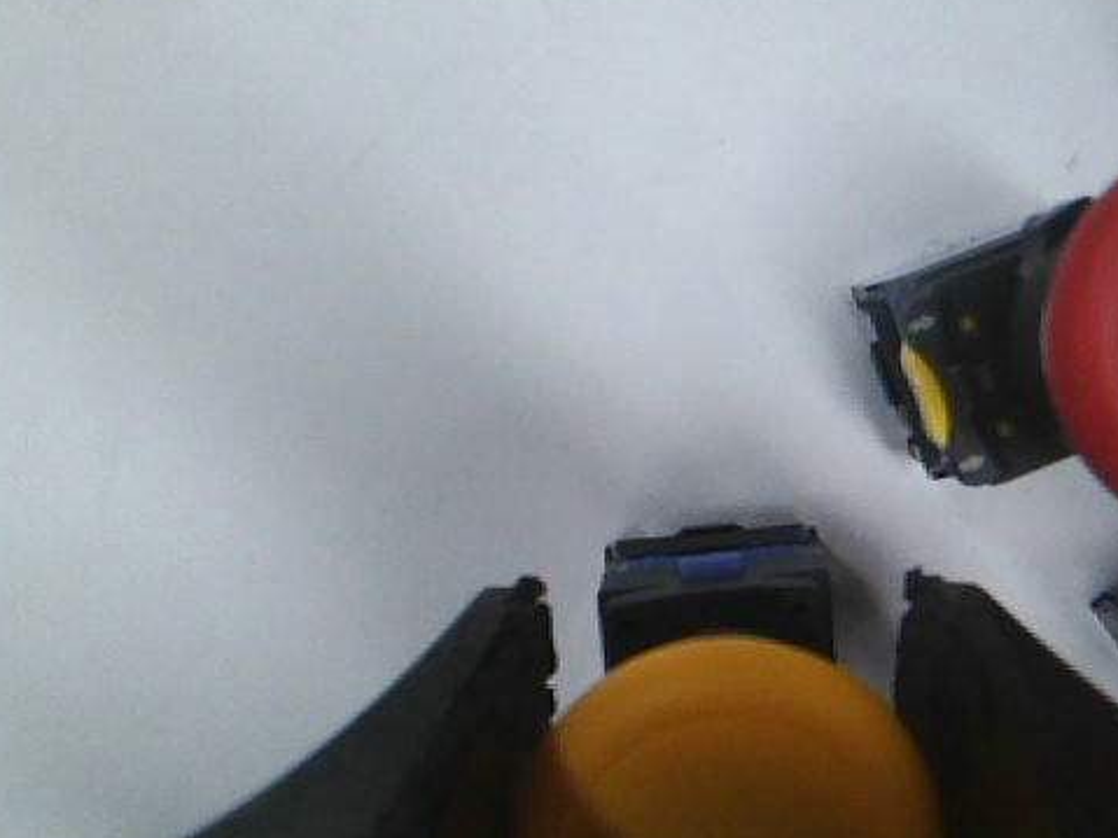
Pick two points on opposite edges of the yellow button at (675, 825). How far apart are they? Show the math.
Actual size ≈ 3.6 cm
Edges: (519, 825), (939, 825)
Size in the image = 939 − 519 = 420 px
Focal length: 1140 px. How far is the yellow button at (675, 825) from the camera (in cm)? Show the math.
Distance = focal length × actual size / size in the image = 1140 × 3.6 / 420 = 9.8 cm
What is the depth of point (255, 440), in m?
0.167
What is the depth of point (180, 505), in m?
0.166
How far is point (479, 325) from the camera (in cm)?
17.0
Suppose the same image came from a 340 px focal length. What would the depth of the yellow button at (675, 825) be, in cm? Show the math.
Distance = focal length × actual size / size in the image = 340 × 3.6 / 420 = 2.9 cm
